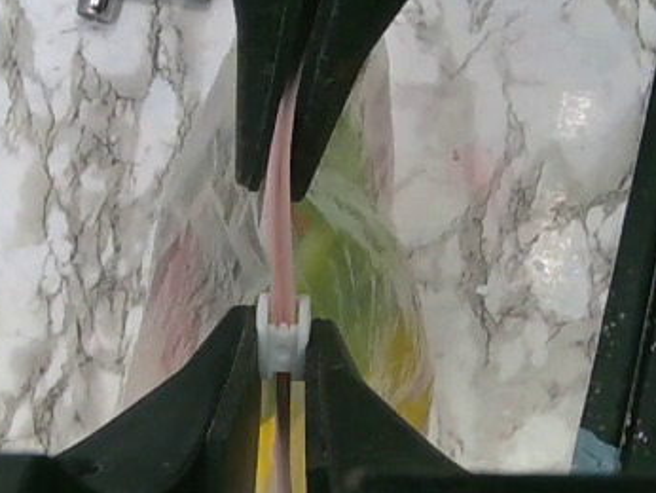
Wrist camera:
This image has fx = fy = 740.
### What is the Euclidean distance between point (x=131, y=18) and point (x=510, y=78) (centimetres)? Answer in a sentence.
Going straight from point (x=131, y=18) to point (x=510, y=78) covers 24.4 cm.

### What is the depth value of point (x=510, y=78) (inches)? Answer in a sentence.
Point (x=510, y=78) has a depth from the camera of 18.2 in.

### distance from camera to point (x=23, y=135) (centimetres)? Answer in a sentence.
The camera is separated from point (x=23, y=135) by 46.4 cm.

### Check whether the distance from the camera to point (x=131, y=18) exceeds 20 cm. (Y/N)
Y

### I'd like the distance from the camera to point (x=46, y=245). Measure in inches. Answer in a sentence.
Measured from the camera, point (x=46, y=245) is 17.9 in away.

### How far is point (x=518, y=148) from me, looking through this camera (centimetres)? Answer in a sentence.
In this image, the depth of point (x=518, y=148) is roughly 45.7 cm.

